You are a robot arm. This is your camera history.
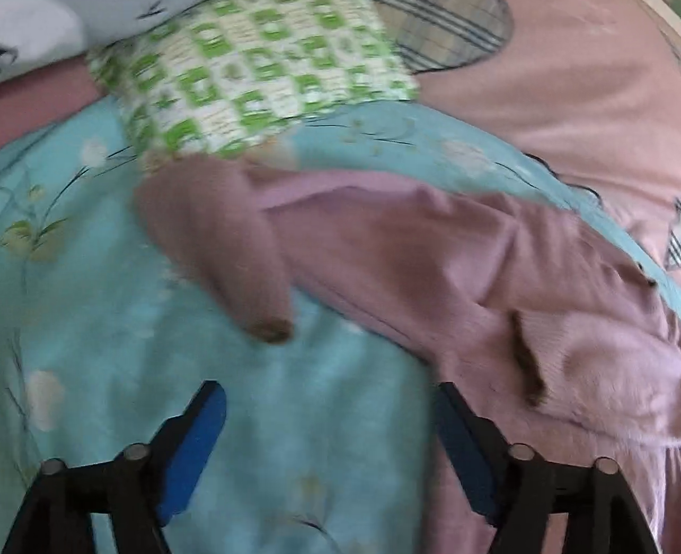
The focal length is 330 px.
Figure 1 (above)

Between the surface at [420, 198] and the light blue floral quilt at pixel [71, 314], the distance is 27 centimeters.
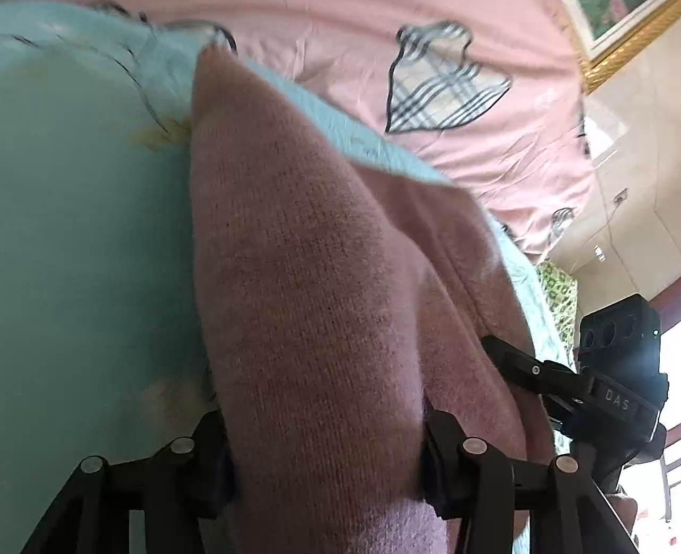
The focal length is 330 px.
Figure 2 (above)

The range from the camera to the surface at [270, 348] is 9 centimeters.
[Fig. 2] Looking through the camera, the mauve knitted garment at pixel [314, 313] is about 9 centimeters away.
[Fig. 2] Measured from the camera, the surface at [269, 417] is 8 centimeters away.
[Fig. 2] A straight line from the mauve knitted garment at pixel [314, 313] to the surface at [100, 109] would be 18 centimeters long.
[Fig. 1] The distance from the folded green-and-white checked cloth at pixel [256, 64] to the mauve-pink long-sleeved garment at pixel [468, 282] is 28 centimeters.
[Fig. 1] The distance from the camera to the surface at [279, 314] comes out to 17 centimeters.
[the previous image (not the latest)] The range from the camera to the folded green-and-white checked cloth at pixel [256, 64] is 27 centimeters.
